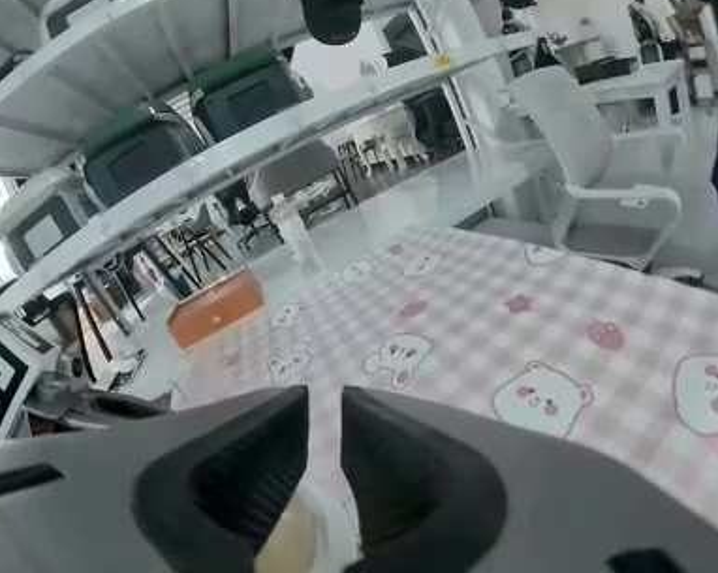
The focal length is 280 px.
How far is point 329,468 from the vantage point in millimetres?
271

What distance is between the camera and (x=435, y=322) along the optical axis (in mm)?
395

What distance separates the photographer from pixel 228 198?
126.27 inches

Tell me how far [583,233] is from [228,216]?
3.61 m

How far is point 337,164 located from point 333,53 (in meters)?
2.87

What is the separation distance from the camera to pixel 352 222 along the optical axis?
1.03m

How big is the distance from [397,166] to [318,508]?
387.2 cm

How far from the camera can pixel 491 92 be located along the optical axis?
1.21 meters

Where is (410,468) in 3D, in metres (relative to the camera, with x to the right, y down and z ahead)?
(0.016, 0.054, 0.078)

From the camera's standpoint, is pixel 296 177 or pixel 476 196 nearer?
pixel 476 196

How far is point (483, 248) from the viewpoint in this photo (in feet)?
1.58

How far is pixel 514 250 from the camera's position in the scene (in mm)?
434

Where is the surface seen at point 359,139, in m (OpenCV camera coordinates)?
(0.042, -2.165, 3.847)

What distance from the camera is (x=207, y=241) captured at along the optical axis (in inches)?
130.08

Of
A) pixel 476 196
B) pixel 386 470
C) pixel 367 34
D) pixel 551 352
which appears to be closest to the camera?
pixel 386 470

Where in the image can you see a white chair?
(602, 181)

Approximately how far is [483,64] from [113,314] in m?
2.14

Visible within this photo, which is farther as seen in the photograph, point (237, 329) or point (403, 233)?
point (403, 233)
